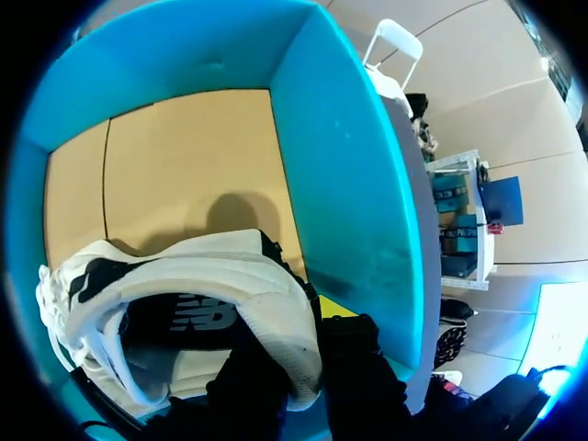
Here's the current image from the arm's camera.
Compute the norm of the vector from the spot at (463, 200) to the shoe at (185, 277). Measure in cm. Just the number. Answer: 146.9
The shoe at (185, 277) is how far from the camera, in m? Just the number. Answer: 0.066
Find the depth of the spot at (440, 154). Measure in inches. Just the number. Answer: 64.3
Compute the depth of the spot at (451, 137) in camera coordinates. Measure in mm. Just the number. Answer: 1434
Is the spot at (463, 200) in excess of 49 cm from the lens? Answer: Yes
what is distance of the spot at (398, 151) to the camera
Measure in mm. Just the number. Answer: 86
